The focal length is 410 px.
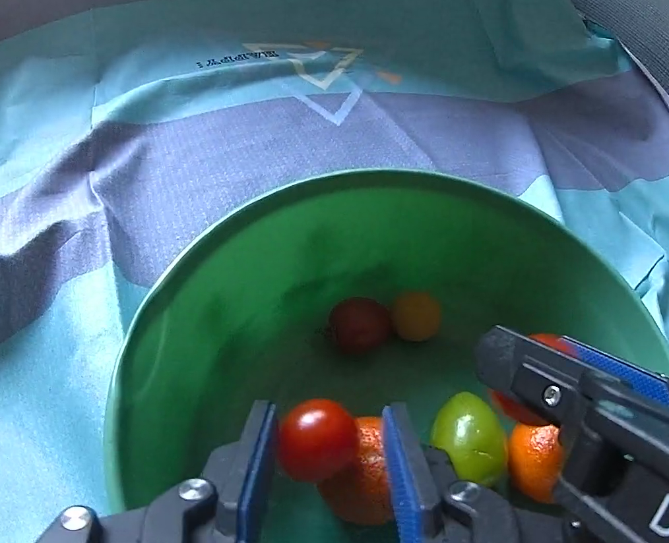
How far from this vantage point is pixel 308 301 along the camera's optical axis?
19.1 centimetres

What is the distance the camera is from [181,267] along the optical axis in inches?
4.76

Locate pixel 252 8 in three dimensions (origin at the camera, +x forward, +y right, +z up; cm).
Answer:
(41.2, -9.8, 32.4)

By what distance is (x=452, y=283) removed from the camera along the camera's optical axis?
7.77 inches

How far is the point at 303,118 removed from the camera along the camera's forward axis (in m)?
0.31

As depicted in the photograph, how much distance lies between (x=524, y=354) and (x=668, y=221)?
403 millimetres

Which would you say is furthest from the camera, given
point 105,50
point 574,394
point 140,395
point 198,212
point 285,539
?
point 105,50

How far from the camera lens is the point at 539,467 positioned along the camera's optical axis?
0.435 ft

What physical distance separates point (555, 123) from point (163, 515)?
0.52 metres

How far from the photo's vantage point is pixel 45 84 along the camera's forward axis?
307mm

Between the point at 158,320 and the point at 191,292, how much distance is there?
1.7 centimetres

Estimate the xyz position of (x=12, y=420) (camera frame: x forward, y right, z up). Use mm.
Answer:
(146, -164, -70)

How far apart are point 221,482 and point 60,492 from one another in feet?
0.41

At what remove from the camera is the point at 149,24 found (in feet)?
1.20

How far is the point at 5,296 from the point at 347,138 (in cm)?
25.9

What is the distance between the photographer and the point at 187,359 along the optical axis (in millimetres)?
134

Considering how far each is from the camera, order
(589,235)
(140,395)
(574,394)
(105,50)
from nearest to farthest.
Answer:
(574,394)
(140,395)
(589,235)
(105,50)

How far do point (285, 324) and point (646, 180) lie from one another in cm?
45.1

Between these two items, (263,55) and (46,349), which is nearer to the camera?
(46,349)

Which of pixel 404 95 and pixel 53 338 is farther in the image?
pixel 404 95

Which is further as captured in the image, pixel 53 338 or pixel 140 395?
pixel 53 338

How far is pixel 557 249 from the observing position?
0.529 ft

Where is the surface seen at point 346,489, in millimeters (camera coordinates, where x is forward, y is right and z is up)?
(114, 4, -68)
